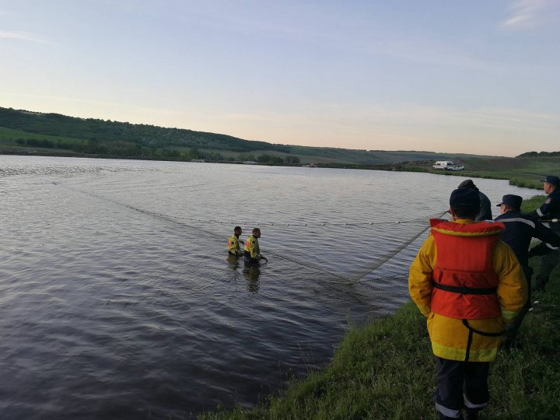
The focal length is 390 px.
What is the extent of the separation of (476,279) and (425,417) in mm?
2307

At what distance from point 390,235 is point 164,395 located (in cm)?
1990

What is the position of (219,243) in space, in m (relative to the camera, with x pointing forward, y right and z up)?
(21.06, -3.29, -1.84)

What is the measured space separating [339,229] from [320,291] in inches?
519

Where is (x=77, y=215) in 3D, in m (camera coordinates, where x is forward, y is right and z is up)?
(28.52, -14.95, -0.37)

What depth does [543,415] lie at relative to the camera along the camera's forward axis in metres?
4.95

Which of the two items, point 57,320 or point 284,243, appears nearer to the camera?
point 57,320

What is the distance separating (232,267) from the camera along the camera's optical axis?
16.5 metres

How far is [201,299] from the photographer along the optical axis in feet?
41.3

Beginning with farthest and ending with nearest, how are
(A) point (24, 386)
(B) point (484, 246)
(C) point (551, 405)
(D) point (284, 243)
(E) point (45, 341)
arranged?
1. (D) point (284, 243)
2. (E) point (45, 341)
3. (A) point (24, 386)
4. (C) point (551, 405)
5. (B) point (484, 246)

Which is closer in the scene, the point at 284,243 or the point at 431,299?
the point at 431,299

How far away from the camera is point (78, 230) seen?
23125mm

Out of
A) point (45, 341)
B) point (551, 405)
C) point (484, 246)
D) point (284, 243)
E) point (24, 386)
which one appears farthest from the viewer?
point (284, 243)

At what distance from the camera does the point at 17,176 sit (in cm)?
5625

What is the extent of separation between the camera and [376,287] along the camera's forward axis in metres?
14.0

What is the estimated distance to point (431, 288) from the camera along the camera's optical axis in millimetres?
4613

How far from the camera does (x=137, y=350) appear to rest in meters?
9.23

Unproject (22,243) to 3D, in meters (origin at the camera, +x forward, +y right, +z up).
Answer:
(19.30, -12.84, -1.69)

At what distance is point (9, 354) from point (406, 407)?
8.69 metres

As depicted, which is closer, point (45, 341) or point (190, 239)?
point (45, 341)

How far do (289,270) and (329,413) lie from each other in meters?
10.7

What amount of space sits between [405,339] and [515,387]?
248 centimetres

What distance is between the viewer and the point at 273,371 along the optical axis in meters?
8.40
